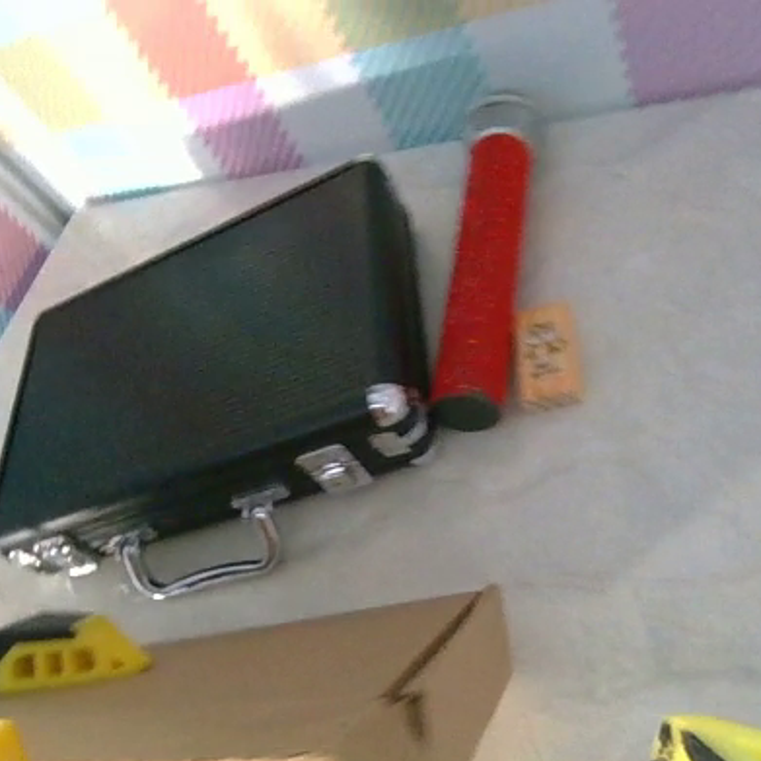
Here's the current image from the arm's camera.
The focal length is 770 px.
1. Should a hand pushing the small tan tag located at (545, 355) toward the gripper rest on its left side, camera's view?
No
2. Would the metal handle sit on the right once the photo is rotated through 180 degrees?
Yes
3. Seen from the camera, is the motion right or left when the hand shifts sideways from where the small tan tag located at (545, 355) is to where the metal handle is?
Left
